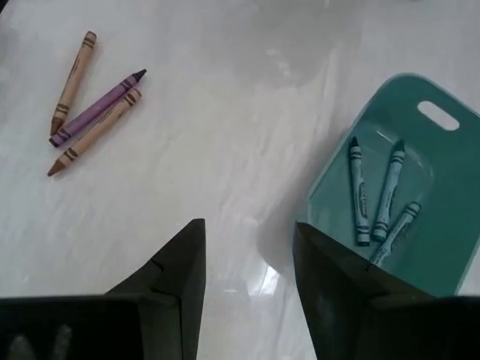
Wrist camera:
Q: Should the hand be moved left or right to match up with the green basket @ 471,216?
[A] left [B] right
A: [B]
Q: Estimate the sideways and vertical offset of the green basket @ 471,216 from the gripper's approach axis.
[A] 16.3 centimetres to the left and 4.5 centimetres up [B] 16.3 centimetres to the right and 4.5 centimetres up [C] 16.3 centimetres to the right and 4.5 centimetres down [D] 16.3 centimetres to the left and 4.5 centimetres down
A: [C]
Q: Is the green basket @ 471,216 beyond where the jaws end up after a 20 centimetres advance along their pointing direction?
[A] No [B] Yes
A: [A]
